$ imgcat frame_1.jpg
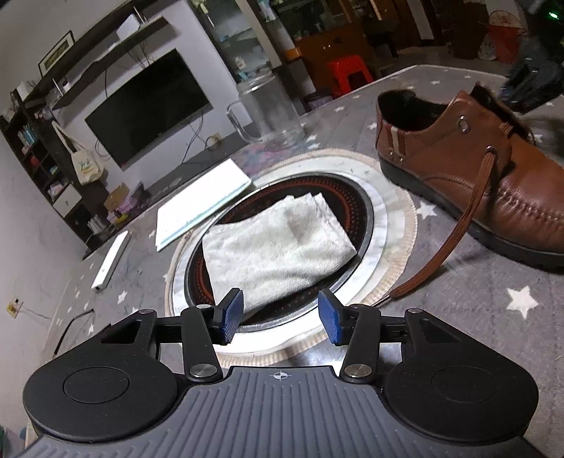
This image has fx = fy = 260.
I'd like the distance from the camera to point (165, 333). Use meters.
0.087 metres, roughly.
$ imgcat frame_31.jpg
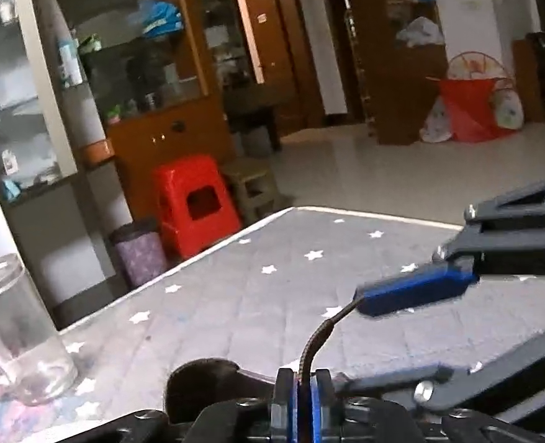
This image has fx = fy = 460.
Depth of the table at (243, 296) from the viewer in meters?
Maybe 0.502 metres.
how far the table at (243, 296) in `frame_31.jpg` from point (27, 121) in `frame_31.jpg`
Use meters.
Looks like 1.654 metres.
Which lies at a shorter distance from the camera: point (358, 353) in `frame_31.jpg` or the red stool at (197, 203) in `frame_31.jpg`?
Pretty sure it's point (358, 353) in `frame_31.jpg`.
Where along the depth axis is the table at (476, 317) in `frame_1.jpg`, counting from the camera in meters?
It's roughly 0.124 metres from the lens.
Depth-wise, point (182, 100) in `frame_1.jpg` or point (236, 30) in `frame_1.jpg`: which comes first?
Point (236, 30) in `frame_1.jpg` sits closer.
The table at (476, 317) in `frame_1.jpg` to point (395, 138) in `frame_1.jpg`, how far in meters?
~0.154 metres
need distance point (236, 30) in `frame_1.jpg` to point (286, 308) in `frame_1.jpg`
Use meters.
I'd say 2.016 metres.
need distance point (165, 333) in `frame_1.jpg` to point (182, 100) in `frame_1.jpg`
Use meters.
That's roughly 2.253 metres.
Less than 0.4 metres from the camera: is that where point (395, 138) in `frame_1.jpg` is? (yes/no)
Yes.
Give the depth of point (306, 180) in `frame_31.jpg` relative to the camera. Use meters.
Roughly 3.306 metres from the viewpoint.
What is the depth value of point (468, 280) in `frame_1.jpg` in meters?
The depth is 0.144 metres.
